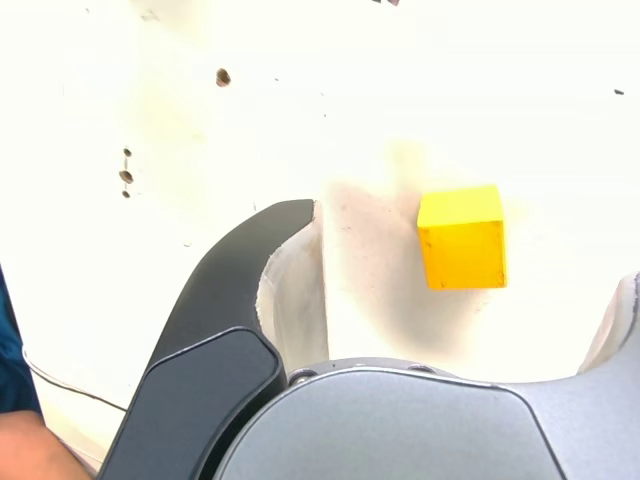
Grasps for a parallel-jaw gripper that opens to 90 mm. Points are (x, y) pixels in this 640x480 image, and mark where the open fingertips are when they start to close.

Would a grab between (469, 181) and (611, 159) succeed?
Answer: No

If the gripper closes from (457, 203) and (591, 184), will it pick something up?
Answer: No

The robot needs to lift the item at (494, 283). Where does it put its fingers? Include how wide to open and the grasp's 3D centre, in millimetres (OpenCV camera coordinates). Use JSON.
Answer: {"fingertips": [[407, 233], [524, 222]], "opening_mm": 63, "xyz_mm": [83, -7, 221]}

